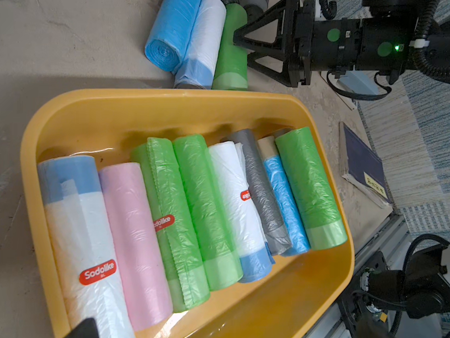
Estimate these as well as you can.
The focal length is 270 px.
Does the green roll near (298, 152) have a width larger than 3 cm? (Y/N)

Y

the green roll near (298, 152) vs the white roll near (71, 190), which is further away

green roll

